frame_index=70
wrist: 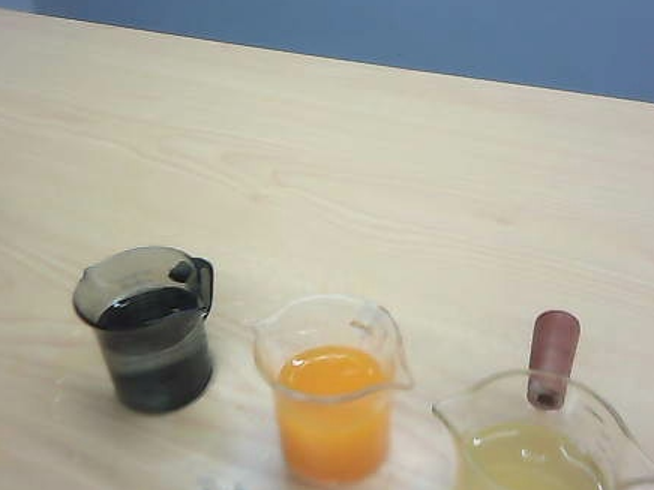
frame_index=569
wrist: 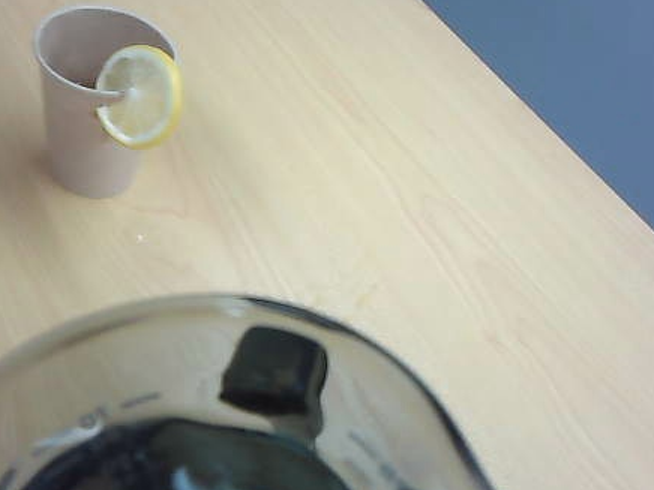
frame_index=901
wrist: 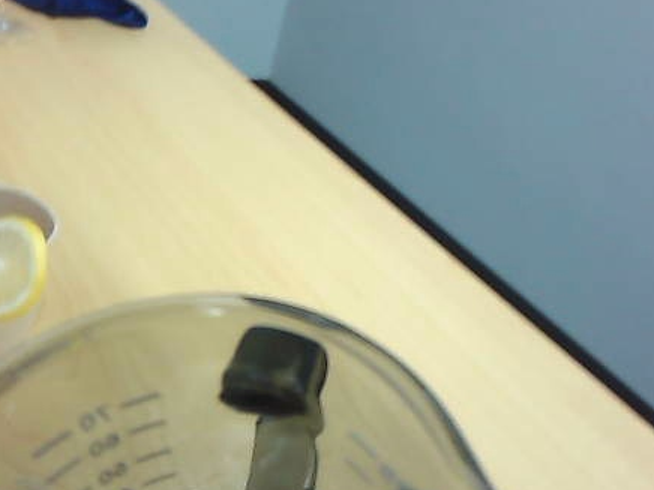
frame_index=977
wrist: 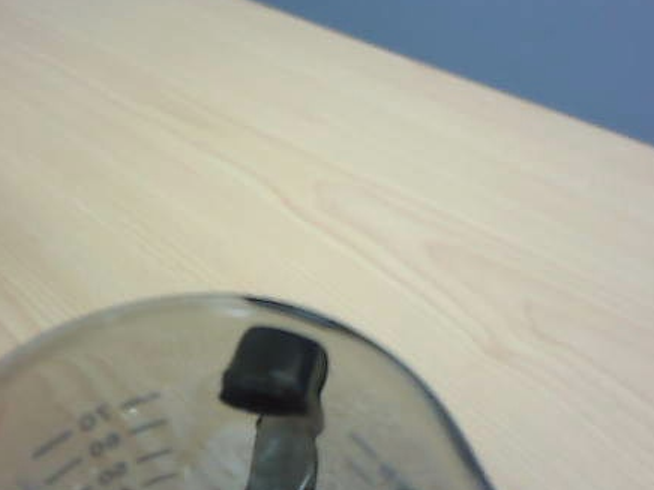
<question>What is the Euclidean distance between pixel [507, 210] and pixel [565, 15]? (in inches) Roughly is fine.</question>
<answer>approx. 51 inches</answer>
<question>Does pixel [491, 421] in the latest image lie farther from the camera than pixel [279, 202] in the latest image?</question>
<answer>nope</answer>
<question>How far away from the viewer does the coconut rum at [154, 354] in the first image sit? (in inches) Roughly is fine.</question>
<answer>approx. 12 inches</answer>
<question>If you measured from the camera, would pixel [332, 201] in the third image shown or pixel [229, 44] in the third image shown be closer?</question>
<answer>pixel [332, 201] in the third image shown</answer>
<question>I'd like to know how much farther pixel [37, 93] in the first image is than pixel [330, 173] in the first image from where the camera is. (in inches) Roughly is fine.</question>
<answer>approx. 5 inches</answer>
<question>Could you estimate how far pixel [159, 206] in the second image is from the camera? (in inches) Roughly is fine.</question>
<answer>approx. 17 inches</answer>
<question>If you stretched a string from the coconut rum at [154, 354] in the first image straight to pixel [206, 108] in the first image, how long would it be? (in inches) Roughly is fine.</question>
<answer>approx. 13 inches</answer>
